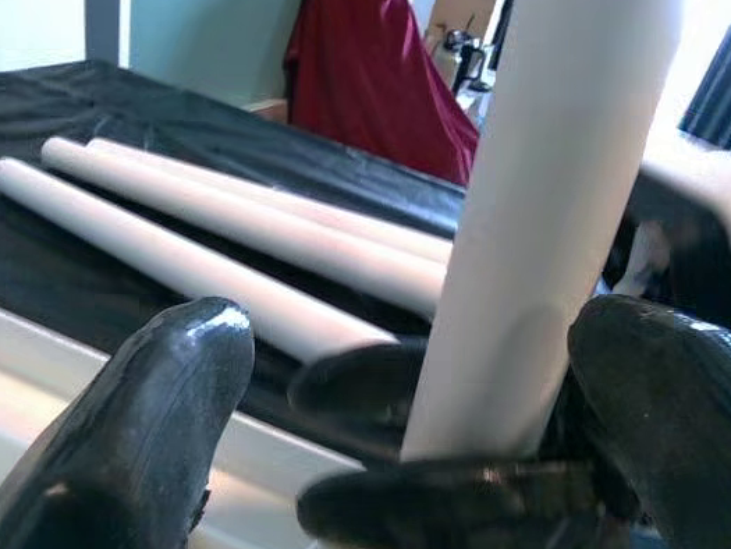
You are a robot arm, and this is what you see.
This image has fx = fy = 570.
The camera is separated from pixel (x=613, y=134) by 12.4 cm.
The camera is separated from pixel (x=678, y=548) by 7.1 cm.
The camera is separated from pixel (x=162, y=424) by 6.5 cm.
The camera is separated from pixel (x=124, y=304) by 35.5 cm.
